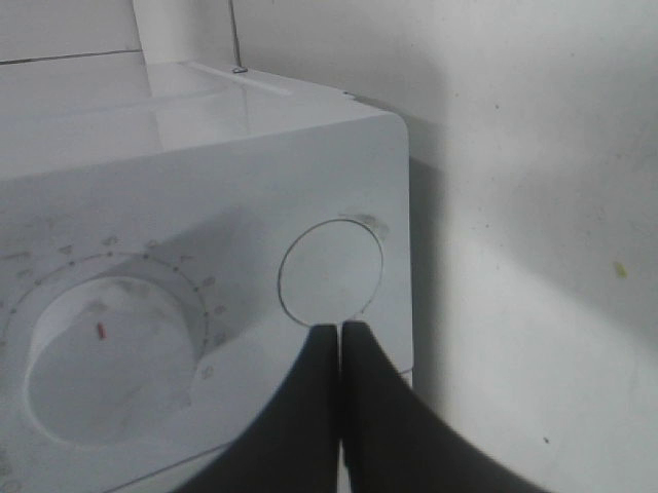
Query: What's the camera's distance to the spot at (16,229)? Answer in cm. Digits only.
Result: 11.8
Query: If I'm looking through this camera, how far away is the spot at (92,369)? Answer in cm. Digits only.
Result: 12.0
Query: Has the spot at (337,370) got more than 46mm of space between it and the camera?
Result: yes
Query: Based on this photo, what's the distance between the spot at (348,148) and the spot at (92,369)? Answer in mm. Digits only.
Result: 85
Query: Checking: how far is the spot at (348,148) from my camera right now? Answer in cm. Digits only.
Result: 14.4
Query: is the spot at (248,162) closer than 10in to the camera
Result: yes
